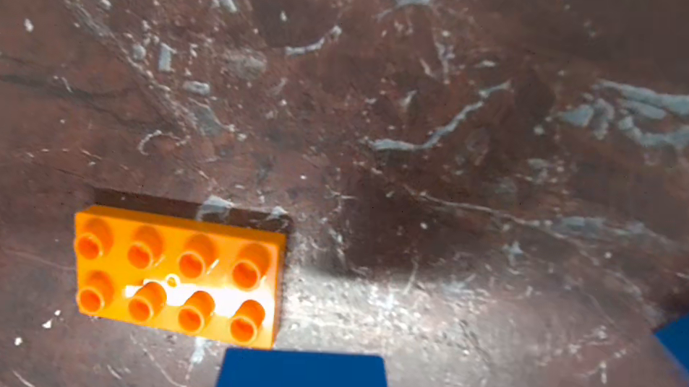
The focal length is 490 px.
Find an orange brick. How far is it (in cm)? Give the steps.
Pixel: (178, 275)
Opposite edges: (78, 261), (277, 292)
Apparent size = sqrt((277 - 78)^2 + (292 - 261)^2) = 201 px
Physical size: about 6.3 cm
Distance = focal length * physical size / apparent size = 490 * 6.3 / 201 = 15.4 cm
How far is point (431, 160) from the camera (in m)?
0.132
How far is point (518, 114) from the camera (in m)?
0.125
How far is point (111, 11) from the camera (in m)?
0.140
